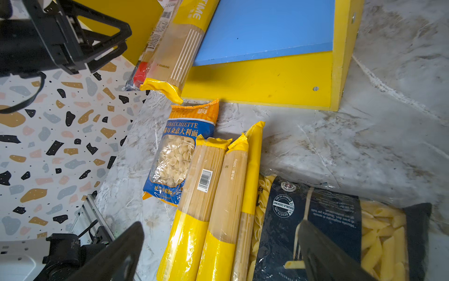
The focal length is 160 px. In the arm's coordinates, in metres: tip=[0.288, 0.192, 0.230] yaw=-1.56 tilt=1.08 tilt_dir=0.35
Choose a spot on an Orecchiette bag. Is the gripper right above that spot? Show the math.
Orecchiette bag: pixel (190, 121)
Spot straight below the gripper: (280, 231)
Offset right in the image: about -0.177 m
Offset up in the image: about 0.231 m
Image right, in the arm's axes = (cos(yaw), sin(yaw)) = (cos(-1.56), sin(-1.56)) = (0.011, -1.000)
Image up, in the arm's axes = (-sin(yaw), cos(yaw)) = (1.000, 0.011)
Move = offset right * image right + offset up * image up = -0.177 * (0.011, -1.000) + 0.231 * (1.000, 0.011) = (0.229, 0.180) m
Target = tip + move = (0.288, 0.192) + (0.229, 0.180) = (0.517, 0.372) m
Distance to move = sqrt(0.229^2 + 0.180^2) = 0.291 m
Lined up (within 0.02 m)? 0.291 >= 0.02, so no
